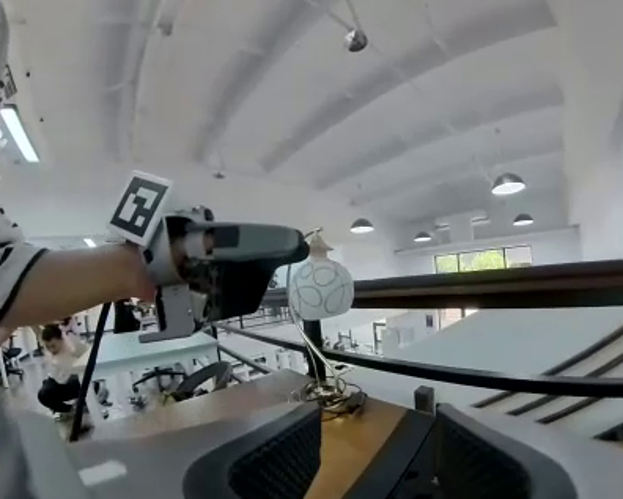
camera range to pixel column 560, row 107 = 2.35 metres
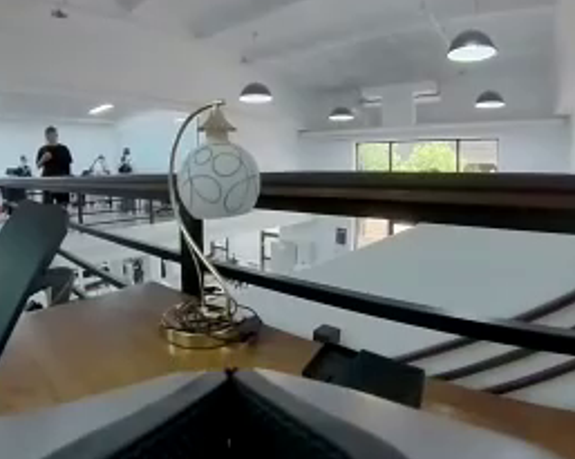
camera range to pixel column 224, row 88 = 5.79 metres
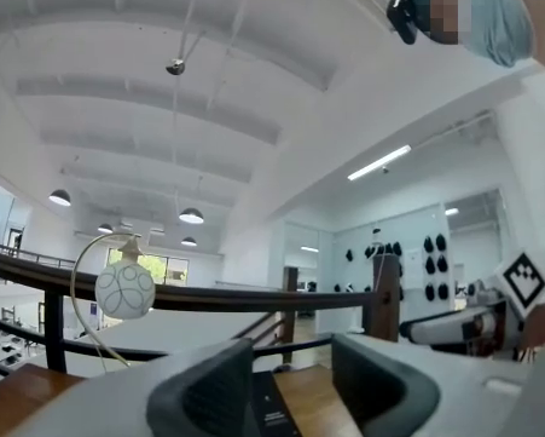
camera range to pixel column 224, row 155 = 4.24 metres
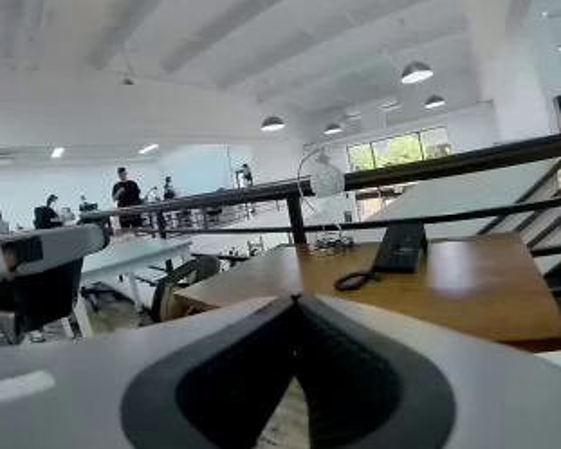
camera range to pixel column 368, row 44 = 4.63 metres
